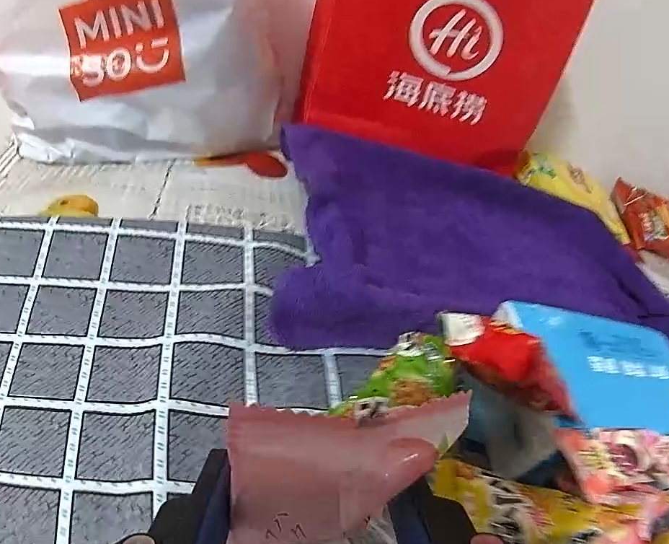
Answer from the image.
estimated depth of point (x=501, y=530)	5 inches
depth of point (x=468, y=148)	16 inches
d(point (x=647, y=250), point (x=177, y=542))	27 inches
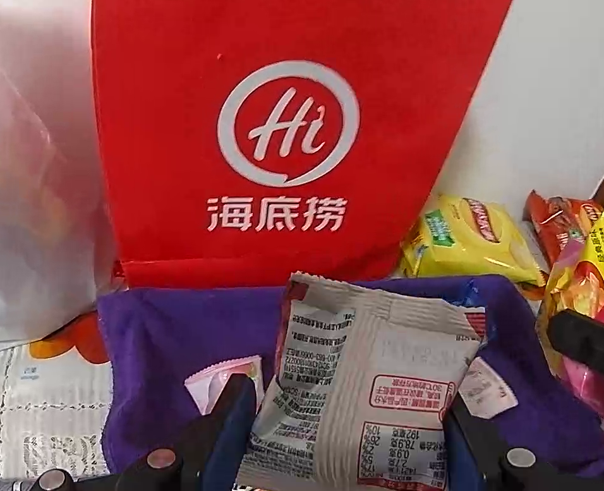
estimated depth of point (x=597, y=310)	5 inches
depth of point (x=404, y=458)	3 inches
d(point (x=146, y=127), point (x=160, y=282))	5 inches
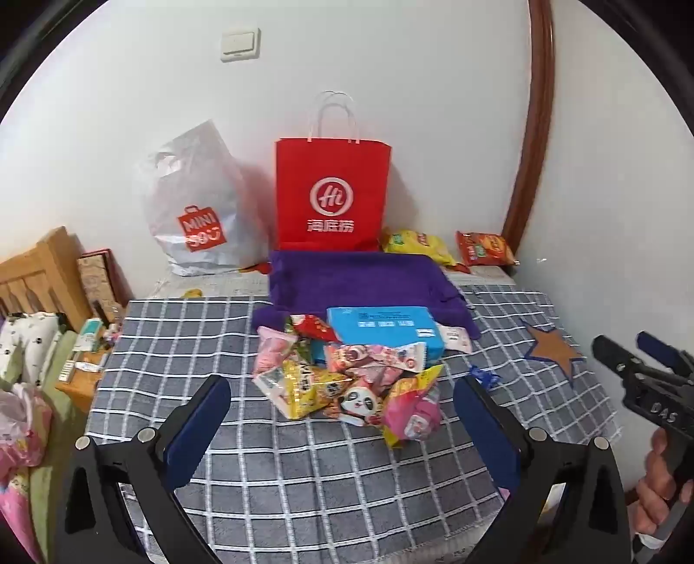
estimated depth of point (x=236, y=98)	17 inches
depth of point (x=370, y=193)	21 inches
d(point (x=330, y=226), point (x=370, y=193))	4 inches
